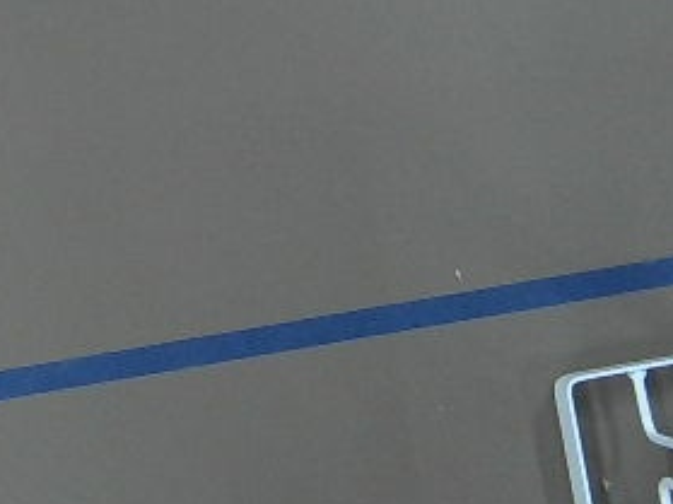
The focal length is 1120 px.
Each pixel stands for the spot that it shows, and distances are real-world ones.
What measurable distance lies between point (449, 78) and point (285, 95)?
61 millimetres

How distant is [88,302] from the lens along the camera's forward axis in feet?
1.31

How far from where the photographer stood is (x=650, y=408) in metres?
0.41

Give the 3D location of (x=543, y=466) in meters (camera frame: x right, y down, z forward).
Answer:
(0.072, 0.076, 0.412)

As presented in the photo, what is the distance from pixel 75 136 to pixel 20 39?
0.139 ft

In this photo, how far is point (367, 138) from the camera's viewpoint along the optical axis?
1.358 ft

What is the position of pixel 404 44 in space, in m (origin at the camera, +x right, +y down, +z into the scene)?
(0.025, -0.077, 0.418)

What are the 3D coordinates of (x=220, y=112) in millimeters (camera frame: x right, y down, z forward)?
(-42, -52, 409)

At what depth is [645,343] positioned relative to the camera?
419 millimetres

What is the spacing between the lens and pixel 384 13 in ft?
1.37

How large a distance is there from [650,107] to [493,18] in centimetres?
6.6

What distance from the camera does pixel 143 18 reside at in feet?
1.34

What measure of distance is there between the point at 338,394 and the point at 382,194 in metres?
0.07

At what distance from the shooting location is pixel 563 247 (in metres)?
0.42

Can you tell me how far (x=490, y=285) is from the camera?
41.5 cm

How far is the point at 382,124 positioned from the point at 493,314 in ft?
0.26

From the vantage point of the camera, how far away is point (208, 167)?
1.335 feet

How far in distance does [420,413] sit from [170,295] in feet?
0.33
